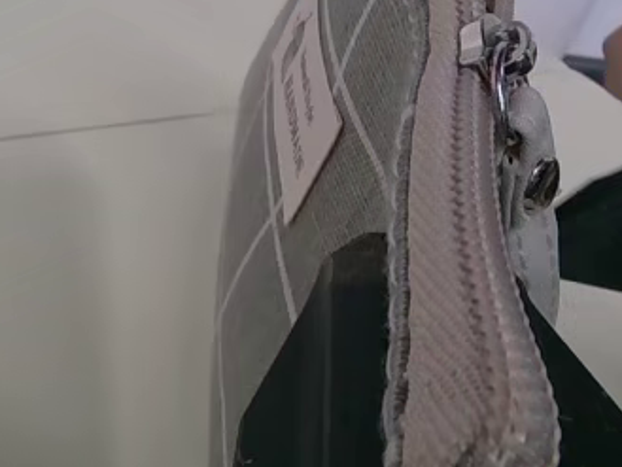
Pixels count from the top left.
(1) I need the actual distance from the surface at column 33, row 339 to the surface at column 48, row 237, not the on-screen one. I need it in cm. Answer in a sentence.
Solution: Between the surface at column 33, row 339 and the surface at column 48, row 237, the distance is 4.4cm.
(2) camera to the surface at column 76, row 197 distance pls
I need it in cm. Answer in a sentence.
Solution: Seen from the camera, the surface at column 76, row 197 lies at a depth of 25.3cm.
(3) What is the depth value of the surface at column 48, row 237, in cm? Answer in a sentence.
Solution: The camera sees the surface at column 48, row 237 at a depth of 23.2cm.
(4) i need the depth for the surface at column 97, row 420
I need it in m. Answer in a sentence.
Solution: The camera sees the surface at column 97, row 420 at a depth of 0.184m.
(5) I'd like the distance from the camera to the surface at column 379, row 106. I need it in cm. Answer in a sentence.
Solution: The distance from the camera to the surface at column 379, row 106 is 10.5cm.
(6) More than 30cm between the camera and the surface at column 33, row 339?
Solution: no
